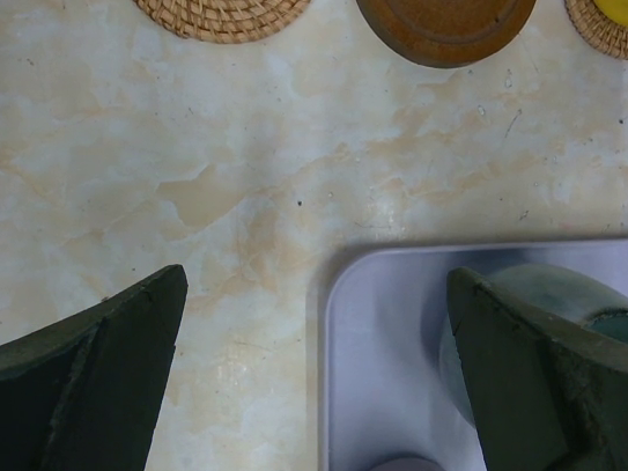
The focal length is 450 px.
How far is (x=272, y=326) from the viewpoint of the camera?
246mm

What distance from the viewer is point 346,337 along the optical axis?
0.253 meters

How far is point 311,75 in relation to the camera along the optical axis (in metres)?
0.235

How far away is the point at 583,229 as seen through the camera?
0.925ft

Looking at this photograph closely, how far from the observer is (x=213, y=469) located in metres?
0.249

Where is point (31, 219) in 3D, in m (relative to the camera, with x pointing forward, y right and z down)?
(0.214, -0.135, -0.008)

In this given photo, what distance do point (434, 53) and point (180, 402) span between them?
0.229m

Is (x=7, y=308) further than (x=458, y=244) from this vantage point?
No

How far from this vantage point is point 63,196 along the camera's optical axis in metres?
0.216

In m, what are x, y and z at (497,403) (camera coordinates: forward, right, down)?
(0.109, 0.044, 0.040)

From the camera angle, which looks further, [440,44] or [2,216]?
[440,44]

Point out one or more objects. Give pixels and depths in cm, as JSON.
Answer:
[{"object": "lavender tray", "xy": [400, 314], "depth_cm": 25.8}, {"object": "table", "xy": [111, 174], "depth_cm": 21.9}]

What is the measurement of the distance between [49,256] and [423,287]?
19.7 centimetres

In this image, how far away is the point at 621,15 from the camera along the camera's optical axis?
245 millimetres

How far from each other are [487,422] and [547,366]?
38 millimetres

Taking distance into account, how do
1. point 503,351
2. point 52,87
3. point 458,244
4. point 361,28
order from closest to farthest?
point 503,351, point 52,87, point 361,28, point 458,244

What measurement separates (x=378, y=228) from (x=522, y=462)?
0.540ft

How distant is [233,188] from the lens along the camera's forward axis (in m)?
0.233
